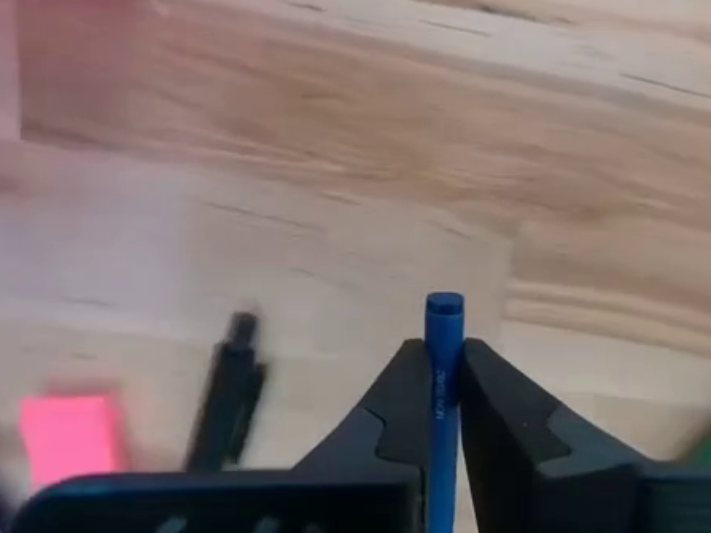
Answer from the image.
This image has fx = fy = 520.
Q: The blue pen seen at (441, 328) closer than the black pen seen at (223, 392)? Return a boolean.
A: true
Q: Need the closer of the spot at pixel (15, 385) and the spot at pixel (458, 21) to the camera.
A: It looks like the spot at pixel (458, 21) is nearer.
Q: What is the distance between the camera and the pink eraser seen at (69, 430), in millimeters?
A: About 140 mm.
